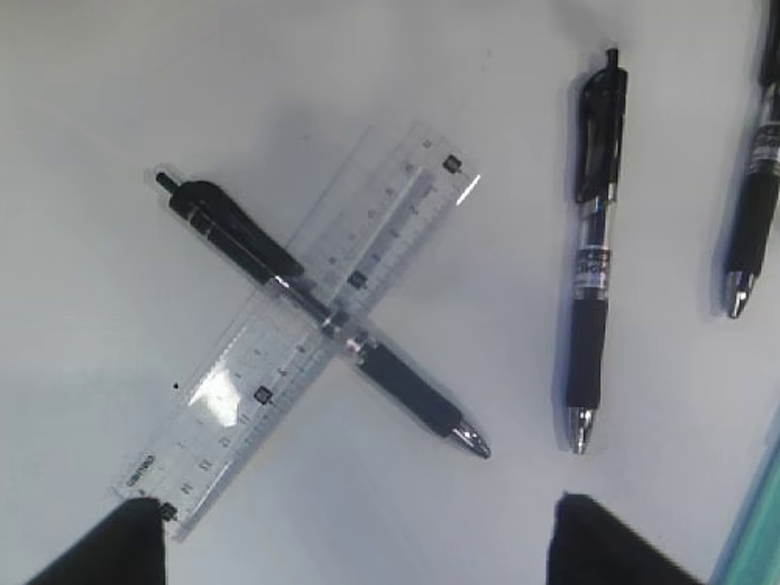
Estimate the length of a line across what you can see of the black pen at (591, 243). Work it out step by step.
Actual size ≈ 13.7 cm
Opposite edges: (575, 451), (605, 68)
Apparent size = sqrt((605 - 575)^2 + (451 - 68)^2) = 384 px
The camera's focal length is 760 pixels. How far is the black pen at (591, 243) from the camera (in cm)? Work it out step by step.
Distance = focal length * actual size / apparent size = 760 * 13.7 / 384 = 27.1 cm
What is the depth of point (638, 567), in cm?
9.5
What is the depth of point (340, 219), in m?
0.264
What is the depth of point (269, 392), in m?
0.259
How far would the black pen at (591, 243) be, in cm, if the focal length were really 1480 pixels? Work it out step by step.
Distance = focal length * actual size / apparent size = 1480 * 13.7 / 384 = 52.8 cm
